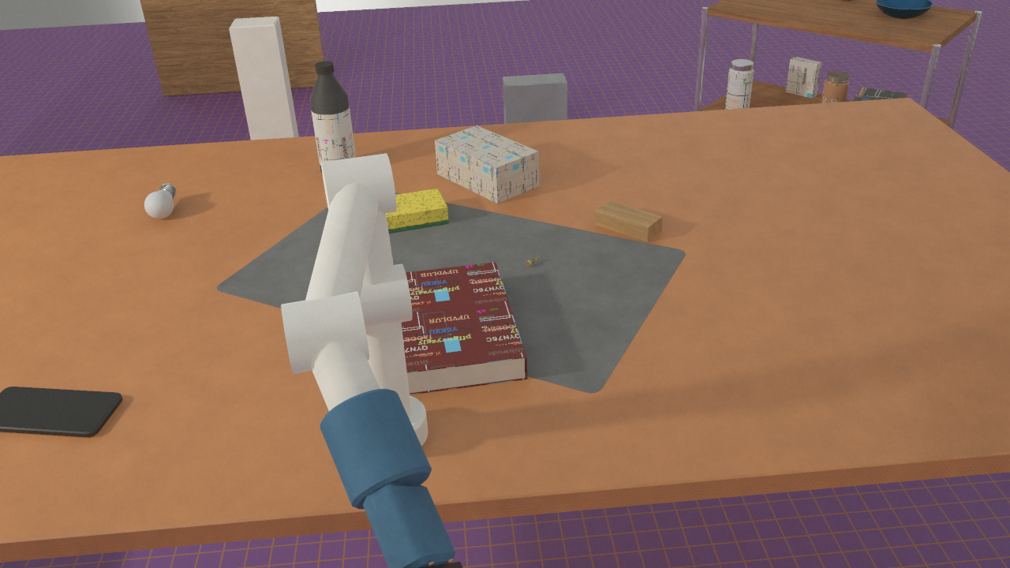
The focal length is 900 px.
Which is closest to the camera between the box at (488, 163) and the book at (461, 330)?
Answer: the book
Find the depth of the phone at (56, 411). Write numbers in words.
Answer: one hundred one centimetres
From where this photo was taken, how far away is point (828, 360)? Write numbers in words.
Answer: one hundred six centimetres
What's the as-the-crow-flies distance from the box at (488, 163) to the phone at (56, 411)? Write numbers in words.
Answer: seventy-one centimetres
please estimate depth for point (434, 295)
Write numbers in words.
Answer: one hundred fifteen centimetres
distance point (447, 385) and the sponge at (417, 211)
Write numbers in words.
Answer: forty centimetres
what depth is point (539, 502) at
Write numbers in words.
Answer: ninety centimetres
